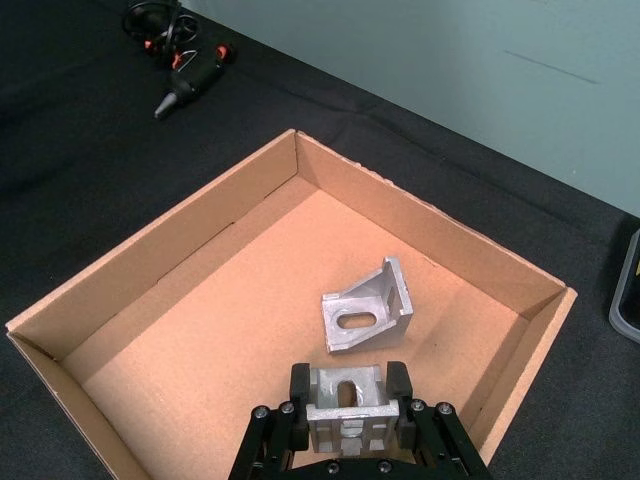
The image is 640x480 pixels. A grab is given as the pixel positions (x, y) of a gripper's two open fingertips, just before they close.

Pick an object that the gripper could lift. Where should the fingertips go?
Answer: [[362, 264], [378, 370]]

